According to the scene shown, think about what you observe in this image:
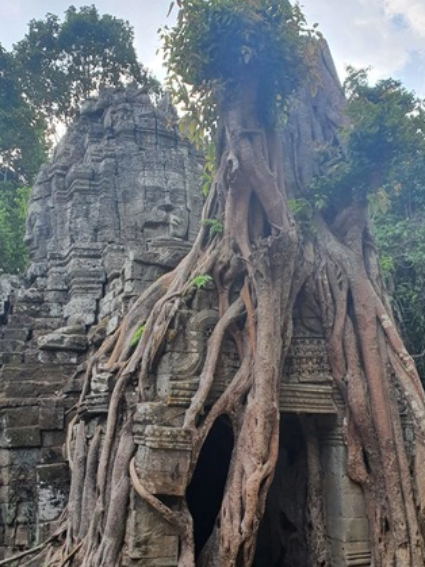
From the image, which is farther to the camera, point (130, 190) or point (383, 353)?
point (130, 190)

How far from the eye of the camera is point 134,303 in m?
6.94

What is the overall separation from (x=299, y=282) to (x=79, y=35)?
21347 millimetres

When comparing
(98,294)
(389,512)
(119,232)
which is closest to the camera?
(389,512)

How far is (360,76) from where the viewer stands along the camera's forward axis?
8064 mm

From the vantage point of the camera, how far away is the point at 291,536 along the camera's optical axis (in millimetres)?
6299

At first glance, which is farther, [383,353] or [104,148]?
[104,148]

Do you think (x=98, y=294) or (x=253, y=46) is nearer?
(x=253, y=46)

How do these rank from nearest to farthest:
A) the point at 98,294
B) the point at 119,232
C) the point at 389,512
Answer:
the point at 389,512 → the point at 98,294 → the point at 119,232

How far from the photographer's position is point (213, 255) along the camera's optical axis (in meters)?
6.23

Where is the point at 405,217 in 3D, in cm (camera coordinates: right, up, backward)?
(426, 145, -1377)

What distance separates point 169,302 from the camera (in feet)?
19.4

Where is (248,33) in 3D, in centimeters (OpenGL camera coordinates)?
(32, 227, -579)

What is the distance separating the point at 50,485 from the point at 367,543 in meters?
3.90

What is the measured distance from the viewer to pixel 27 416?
300 inches

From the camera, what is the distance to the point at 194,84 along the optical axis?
6.23 meters

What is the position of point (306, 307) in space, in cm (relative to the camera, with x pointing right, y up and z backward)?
(98, -26, -635)

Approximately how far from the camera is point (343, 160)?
6.58m

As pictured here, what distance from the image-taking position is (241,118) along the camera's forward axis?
20.4 feet

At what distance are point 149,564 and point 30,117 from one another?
22.0m

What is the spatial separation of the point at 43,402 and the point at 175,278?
2.71 meters

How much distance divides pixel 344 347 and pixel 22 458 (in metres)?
4.28

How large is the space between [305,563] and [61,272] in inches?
264
